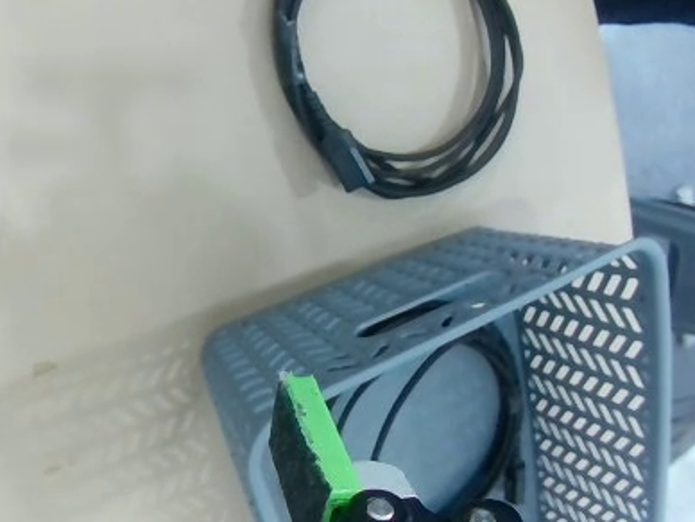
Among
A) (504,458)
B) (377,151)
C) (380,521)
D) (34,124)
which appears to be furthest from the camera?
(504,458)

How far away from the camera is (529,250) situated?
1.087ft

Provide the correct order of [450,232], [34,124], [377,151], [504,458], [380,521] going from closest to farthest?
[380,521] → [34,124] → [377,151] → [450,232] → [504,458]

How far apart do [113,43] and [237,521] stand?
0.280m

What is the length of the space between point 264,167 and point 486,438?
0.243 metres

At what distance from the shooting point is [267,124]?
332 millimetres

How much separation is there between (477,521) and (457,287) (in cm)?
21.0

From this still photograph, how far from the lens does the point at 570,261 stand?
0.960 ft

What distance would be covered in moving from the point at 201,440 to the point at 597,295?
0.770 ft

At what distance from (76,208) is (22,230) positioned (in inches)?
1.15

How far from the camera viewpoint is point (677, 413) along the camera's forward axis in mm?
1932

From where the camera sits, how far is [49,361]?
0.308m

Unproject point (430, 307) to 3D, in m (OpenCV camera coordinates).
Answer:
(0.040, 0.022, 0.311)

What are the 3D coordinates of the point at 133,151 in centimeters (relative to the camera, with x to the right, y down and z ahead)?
(-10.5, -5.3, 30.6)

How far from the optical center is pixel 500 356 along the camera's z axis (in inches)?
16.34

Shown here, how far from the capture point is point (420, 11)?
1.168 feet

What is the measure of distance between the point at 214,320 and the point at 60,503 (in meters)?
0.138

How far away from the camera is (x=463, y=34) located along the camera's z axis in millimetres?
371

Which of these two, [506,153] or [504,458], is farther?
[504,458]

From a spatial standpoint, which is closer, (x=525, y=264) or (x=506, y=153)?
(x=525, y=264)

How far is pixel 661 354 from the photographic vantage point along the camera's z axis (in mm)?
322

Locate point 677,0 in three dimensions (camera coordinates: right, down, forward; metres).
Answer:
(0.404, -0.301, 0.672)

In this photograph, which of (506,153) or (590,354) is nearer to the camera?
(590,354)
